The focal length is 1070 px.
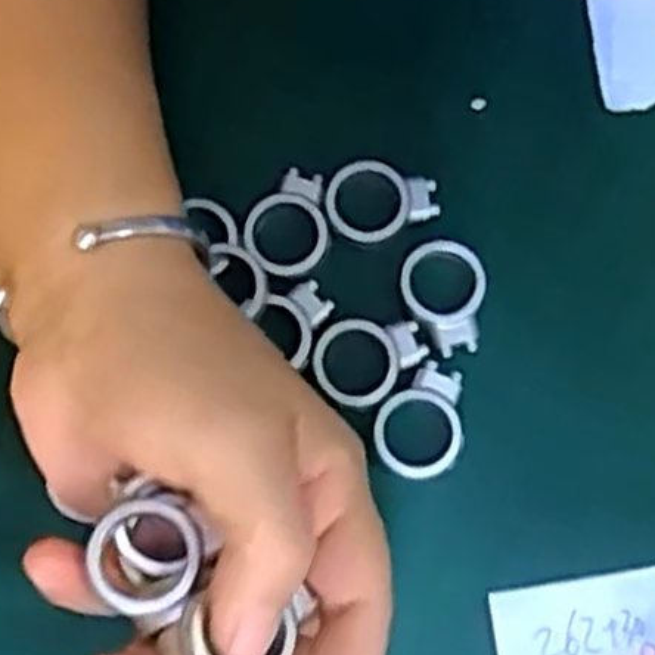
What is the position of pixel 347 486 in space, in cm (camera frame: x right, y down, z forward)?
(0.5, 3.8, 25.6)

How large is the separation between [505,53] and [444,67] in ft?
0.066

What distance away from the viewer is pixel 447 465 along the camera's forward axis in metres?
0.309

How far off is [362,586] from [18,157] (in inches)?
5.27

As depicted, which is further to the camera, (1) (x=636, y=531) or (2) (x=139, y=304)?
(1) (x=636, y=531)

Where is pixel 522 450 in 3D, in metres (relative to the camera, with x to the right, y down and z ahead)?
(0.058, 0.037, 0.318)

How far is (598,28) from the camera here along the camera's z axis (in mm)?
345

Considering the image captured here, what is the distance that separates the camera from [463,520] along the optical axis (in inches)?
12.21

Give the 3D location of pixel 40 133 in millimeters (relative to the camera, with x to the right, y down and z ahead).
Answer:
(-71, -48, 266)

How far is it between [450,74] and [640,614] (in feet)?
0.577

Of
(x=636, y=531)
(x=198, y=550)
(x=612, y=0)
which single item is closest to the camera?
(x=198, y=550)

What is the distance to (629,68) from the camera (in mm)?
342

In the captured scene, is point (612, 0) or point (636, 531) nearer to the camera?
point (636, 531)

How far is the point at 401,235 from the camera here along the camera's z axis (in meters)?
0.326

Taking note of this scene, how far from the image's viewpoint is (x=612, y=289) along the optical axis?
0.332 metres

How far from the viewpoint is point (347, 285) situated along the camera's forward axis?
0.322 meters

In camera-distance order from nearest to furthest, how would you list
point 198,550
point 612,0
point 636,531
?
point 198,550 < point 636,531 < point 612,0

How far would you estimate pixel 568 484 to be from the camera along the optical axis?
318 millimetres

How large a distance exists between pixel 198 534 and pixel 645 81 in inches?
8.02

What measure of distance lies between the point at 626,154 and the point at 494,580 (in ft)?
0.460

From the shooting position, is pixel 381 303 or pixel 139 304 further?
pixel 381 303

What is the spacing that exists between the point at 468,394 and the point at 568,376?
1.28 inches

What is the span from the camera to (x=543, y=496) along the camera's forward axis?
12.45 inches
